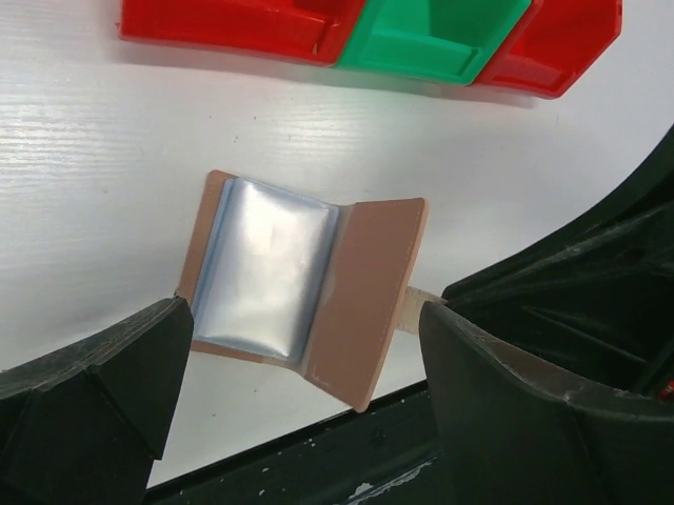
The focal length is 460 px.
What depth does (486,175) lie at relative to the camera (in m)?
0.405

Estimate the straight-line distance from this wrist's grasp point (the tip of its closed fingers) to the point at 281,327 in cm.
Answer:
12.6

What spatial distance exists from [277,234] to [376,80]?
139mm

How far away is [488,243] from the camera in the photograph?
16.24 inches

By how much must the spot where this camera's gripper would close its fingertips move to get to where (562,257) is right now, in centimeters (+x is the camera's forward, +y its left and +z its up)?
(3.0, -9.8, 1.6)

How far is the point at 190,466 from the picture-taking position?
0.873 ft

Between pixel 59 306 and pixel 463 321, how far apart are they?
199 mm

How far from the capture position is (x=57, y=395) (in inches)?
2.88

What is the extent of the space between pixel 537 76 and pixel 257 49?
24.6cm

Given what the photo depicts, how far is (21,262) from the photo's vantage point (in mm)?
210

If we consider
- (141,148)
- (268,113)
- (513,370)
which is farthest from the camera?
(268,113)

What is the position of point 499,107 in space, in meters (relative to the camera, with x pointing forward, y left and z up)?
(0.408, -0.143, 0.127)

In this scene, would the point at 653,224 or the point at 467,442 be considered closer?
the point at 467,442

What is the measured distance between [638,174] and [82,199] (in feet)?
0.806

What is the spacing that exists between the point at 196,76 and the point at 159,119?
3.3 cm

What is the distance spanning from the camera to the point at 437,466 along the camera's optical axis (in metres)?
0.389

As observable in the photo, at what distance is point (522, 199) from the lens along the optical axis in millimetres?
438

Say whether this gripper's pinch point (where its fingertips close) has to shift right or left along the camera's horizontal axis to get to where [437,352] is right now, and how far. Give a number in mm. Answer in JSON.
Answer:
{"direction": "right", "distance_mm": 38}

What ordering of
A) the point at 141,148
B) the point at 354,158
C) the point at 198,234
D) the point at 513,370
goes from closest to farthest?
the point at 513,370
the point at 141,148
the point at 198,234
the point at 354,158

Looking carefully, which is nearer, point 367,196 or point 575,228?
point 575,228

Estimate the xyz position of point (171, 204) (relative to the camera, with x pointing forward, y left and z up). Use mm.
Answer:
(249, 92, 27)

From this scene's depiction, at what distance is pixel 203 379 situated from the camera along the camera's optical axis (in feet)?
0.876

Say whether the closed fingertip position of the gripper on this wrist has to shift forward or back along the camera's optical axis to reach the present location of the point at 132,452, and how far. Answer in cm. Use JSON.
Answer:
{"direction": "back", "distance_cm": 4.7}

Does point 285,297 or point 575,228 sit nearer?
point 575,228

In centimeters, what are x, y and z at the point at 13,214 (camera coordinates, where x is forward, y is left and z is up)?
(20.7, 15.3, 1.8)

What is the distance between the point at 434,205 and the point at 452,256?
0.156 feet

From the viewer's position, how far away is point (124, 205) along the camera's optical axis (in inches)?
9.28
